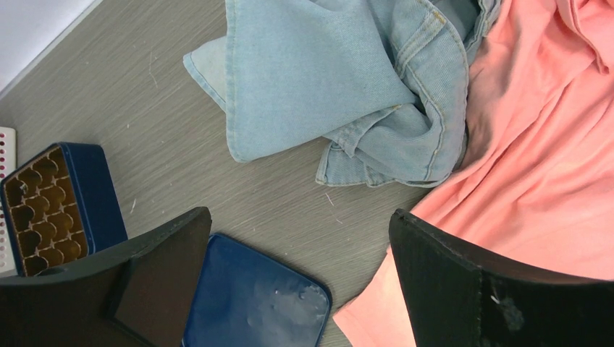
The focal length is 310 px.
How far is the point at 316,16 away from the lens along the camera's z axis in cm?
24.6

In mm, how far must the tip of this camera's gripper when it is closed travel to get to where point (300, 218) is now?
219

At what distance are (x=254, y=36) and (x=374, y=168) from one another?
0.185 meters

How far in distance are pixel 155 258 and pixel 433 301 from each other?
0.089 meters

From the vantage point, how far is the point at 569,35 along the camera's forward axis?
9.78 inches

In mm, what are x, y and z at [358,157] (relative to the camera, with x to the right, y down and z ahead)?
(52, -19, 293)

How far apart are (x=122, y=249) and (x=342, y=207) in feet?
0.893

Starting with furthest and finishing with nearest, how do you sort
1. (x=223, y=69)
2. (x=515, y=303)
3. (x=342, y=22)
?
(x=223, y=69)
(x=342, y=22)
(x=515, y=303)

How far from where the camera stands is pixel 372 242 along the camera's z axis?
334 millimetres

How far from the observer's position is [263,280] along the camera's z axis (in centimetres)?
38.2

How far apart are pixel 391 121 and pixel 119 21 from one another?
47.3cm

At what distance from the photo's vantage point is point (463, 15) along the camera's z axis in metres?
0.257

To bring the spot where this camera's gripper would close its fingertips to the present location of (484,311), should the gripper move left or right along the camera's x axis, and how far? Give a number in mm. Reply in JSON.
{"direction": "right", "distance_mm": 45}

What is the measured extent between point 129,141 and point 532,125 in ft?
1.667

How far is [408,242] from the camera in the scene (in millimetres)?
123

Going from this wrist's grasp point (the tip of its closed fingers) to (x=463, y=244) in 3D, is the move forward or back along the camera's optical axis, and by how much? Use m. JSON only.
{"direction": "back", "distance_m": 0.051}

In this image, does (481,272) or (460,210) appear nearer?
(481,272)

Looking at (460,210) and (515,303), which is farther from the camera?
(460,210)

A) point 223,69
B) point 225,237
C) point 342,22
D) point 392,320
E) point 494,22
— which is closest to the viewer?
point 342,22

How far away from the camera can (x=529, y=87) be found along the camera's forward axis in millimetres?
259

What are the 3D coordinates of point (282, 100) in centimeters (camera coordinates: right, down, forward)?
(-2.1, -7.6, 30.7)

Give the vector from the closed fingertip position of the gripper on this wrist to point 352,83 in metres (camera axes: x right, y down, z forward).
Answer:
(0.042, -0.093, 0.100)

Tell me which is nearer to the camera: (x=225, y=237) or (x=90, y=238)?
(x=225, y=237)

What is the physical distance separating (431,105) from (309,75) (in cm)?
11.3

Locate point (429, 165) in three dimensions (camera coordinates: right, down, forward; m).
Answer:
(0.102, -0.009, 0.254)

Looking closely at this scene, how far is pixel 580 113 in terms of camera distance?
0.844ft

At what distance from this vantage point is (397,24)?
0.785ft
